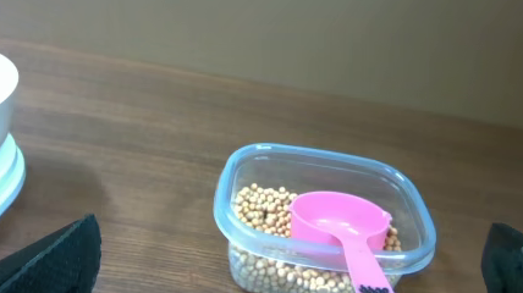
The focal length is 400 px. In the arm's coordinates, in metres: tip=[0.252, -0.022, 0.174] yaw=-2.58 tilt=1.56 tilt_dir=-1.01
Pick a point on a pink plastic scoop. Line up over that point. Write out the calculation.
Pink plastic scoop: pixel (336, 217)
Going straight down, the gripper lands: below the image
Gap right in the image: about 0.065 m
Gap up in the image: about 0.181 m
Image right, in the arm's axes = (cos(yaw), sin(yaw)) = (cos(-2.58), sin(-2.58)) = (-0.846, -0.533)
Image up, in the arm's axes = (-sin(yaw), cos(yaw)) = (0.533, -0.846)
Move = gap right * image right + gap up * image up = 0.065 * (-0.846, -0.533) + 0.181 * (0.533, -0.846) = (0.041, -0.188) m
Goal = tip + move = (0.252, -0.022) + (0.041, -0.188) = (0.293, -0.210) m
Length of the move = sqrt(0.041^2 + (-0.188)^2) = 0.192 m
Lined up to begin with (within 0.02 m)? 0.192 >= 0.02, so no
